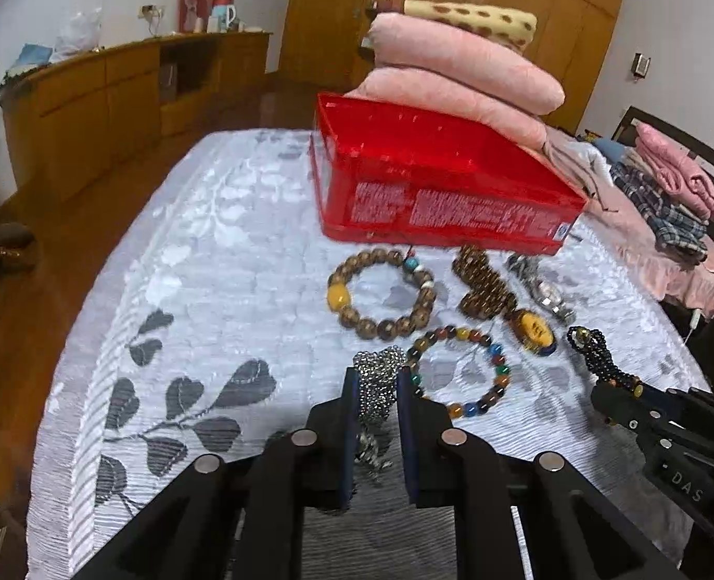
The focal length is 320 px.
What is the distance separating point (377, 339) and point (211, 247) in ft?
0.427

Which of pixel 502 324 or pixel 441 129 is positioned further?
pixel 441 129

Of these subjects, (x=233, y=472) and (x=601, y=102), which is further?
(x=601, y=102)

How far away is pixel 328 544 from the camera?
0.095 m

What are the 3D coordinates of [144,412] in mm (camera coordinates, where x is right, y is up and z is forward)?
(-100, -56, 117)

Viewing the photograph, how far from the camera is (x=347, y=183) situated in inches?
7.93

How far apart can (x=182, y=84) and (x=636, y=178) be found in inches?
101.89

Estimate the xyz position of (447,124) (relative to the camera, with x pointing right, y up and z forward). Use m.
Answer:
(0.123, 0.232, 0.391)

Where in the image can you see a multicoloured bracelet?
(460,371)

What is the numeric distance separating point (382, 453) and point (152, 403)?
0.110m

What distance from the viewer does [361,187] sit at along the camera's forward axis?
20.3 cm

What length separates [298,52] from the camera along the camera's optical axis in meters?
3.012

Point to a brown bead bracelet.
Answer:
(382,294)

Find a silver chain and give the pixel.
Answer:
(374,382)

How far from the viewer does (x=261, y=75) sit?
221.1 centimetres

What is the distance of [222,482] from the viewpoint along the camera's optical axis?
58 millimetres

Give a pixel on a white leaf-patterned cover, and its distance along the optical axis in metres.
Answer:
(195,304), 0.169 metres

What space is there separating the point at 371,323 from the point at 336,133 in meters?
0.306

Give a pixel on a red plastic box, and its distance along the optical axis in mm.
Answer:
[429,183], 208 mm

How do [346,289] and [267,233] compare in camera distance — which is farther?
[267,233]

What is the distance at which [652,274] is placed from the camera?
78.3 centimetres

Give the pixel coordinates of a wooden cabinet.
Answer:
(116,101)

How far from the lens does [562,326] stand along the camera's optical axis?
0.210 metres
